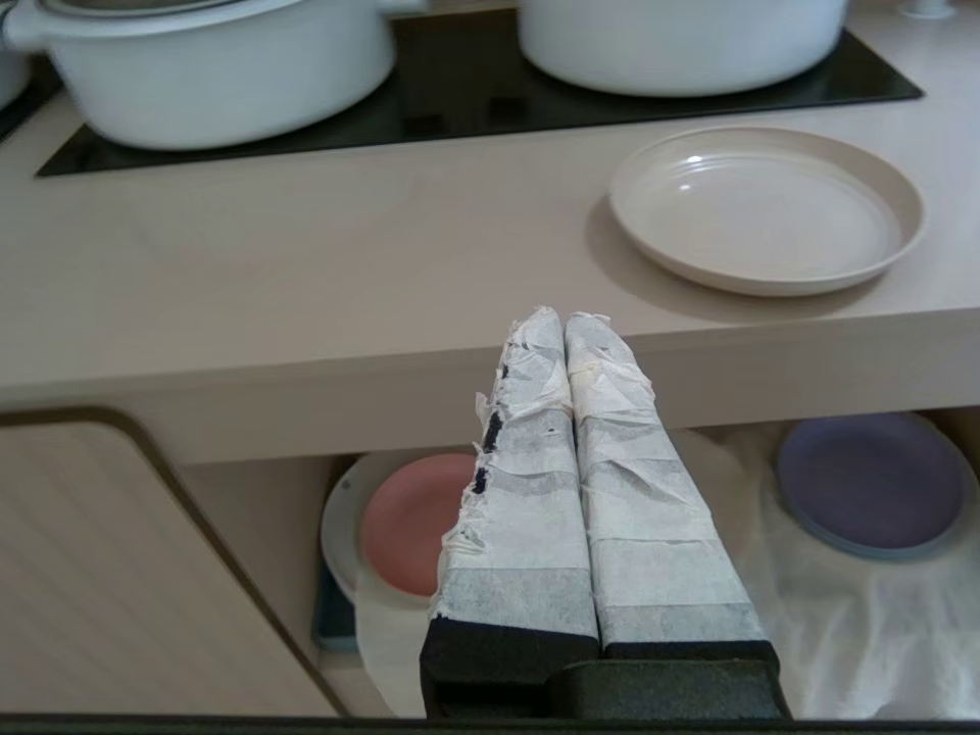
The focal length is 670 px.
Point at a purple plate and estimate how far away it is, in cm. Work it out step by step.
Location: (869, 480)
Edges: (775, 487), (979, 487)
Size in pixels = 979 − 775 = 204 px
Actual size ≈ 23.2 cm
Depth = focal length × actual size ÷ size in pixels = 670 × 23.2 ÷ 204 = 76.2 cm
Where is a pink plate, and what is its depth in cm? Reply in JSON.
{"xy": [415, 521], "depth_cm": 81.2}
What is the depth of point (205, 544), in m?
0.535
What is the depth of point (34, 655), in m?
0.691
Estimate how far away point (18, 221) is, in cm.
55.7
